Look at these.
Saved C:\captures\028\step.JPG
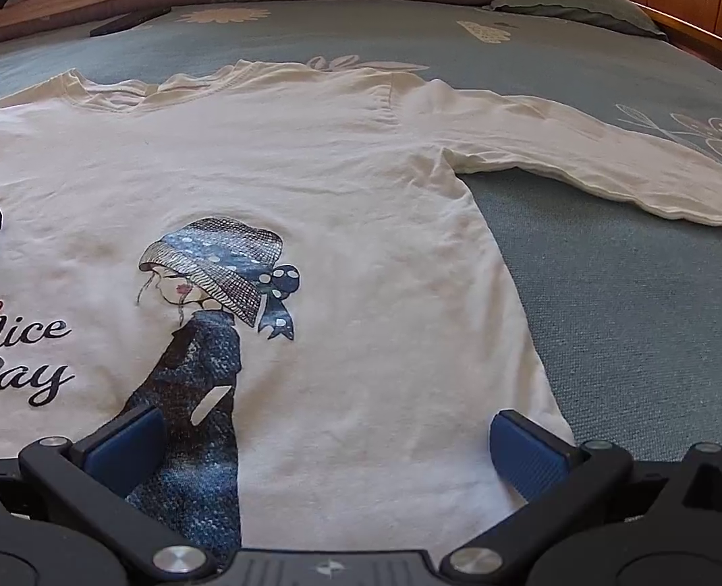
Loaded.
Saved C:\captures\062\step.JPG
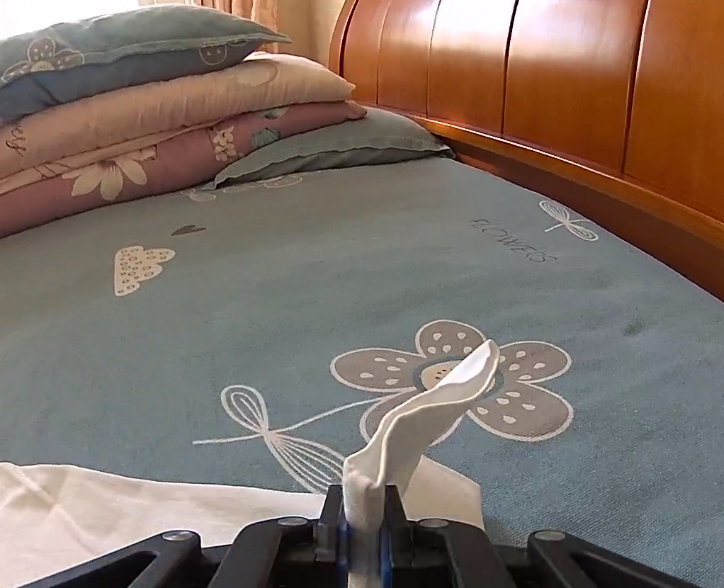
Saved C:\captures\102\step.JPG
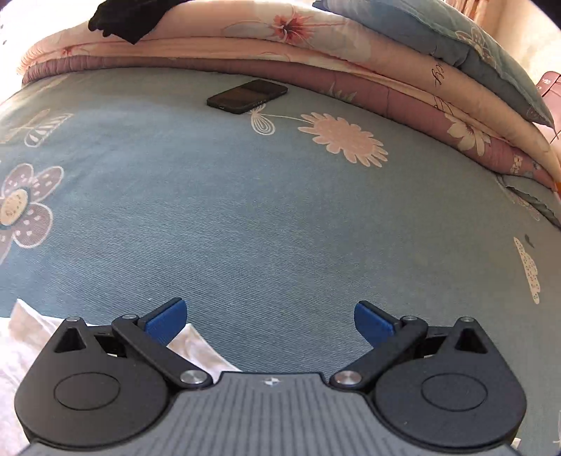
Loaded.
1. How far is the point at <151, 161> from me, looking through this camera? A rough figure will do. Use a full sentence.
As far as I can tell, the point at <151, 161> is 267 mm from the camera.
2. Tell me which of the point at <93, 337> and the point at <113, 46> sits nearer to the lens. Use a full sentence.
Comparing the point at <93, 337> with the point at <113, 46>, the nearer to the camera is the point at <93, 337>.
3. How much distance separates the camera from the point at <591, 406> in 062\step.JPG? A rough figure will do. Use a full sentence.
The estimated depth of the point at <591, 406> in 062\step.JPG from the camera is 281 mm.
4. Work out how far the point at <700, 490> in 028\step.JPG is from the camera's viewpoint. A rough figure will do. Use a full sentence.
From the lens, the point at <700, 490> in 028\step.JPG is about 72 mm away.
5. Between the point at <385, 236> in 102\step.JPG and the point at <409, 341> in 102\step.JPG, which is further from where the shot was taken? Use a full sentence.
Measured from the camera, the farther of the point at <409, 341> in 102\step.JPG and the point at <385, 236> in 102\step.JPG is the point at <385, 236> in 102\step.JPG.
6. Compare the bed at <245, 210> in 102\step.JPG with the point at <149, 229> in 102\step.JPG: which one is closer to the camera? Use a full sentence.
Of the bed at <245, 210> in 102\step.JPG and the point at <149, 229> in 102\step.JPG, the one in front from the camera's view is the point at <149, 229> in 102\step.JPG.
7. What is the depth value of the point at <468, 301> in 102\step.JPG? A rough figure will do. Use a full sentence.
The point at <468, 301> in 102\step.JPG lies at roughly 221 mm from the camera.
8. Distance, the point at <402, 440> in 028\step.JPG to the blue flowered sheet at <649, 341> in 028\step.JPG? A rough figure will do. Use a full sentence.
A straight line from the point at <402, 440> in 028\step.JPG to the blue flowered sheet at <649, 341> in 028\step.JPG would be 116 mm long.
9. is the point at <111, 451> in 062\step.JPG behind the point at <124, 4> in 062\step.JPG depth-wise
no
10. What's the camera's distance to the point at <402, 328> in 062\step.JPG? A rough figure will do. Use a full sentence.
The camera is separated from the point at <402, 328> in 062\step.JPG by 377 mm.
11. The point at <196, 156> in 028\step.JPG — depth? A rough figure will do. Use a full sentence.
Along the camera's viewing axis, the point at <196, 156> in 028\step.JPG is 287 mm out.
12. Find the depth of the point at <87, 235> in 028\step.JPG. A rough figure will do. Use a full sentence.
The camera is separated from the point at <87, 235> in 028\step.JPG by 220 mm.
